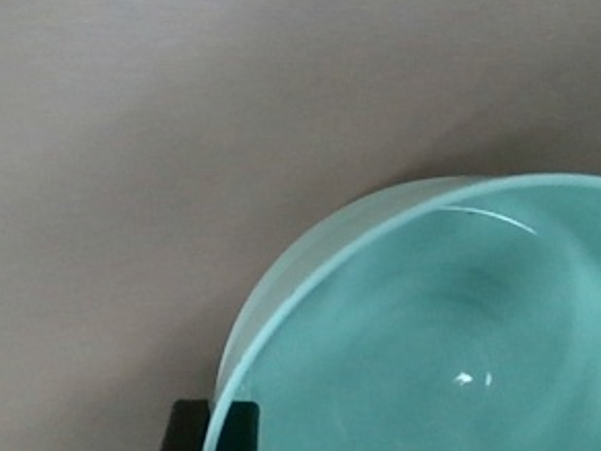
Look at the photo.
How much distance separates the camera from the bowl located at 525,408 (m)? Its depth is about 0.21 metres.
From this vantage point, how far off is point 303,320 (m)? Somewhere near 0.20 metres.
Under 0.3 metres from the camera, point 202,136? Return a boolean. True
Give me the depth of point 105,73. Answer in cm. Roughly 18 centimetres.
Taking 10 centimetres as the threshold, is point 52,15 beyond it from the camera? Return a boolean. True
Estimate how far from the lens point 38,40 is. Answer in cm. 18 centimetres or so.
